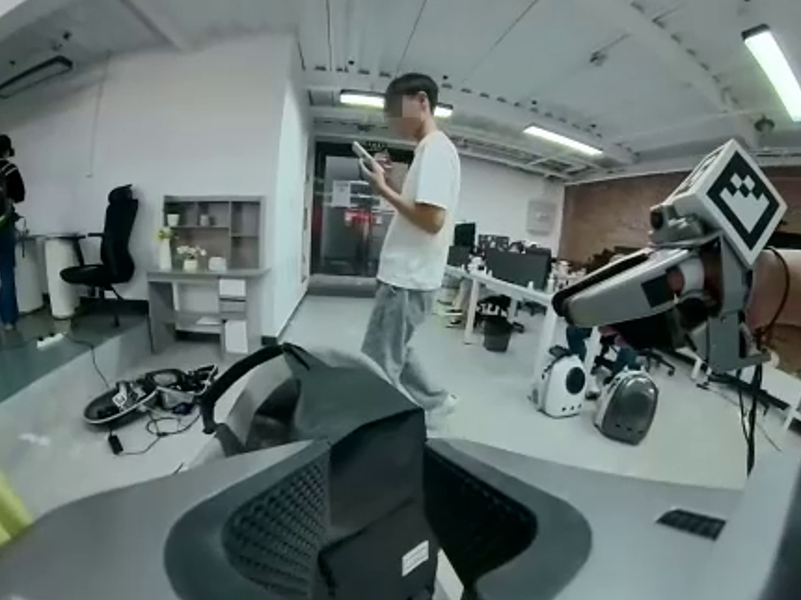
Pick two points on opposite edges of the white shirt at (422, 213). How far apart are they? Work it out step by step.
Actual span ≈ 58.3 cm
Edge pixels: (407, 288), (439, 133)
Span in the image = √((439 − 407)² + (288 − 133)²) = 158 px
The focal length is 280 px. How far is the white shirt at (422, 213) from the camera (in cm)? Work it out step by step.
Distance from the camera = focal length × actual span ÷ span in the image = 280 × 58.3 ÷ 158 = 103.3 cm
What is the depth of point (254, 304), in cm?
217.8
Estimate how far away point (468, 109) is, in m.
2.904
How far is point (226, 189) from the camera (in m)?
2.090
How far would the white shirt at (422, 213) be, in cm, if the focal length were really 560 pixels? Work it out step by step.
Distance from the camera = focal length × actual span ÷ span in the image = 560 × 58.3 ÷ 158 = 206.6 cm
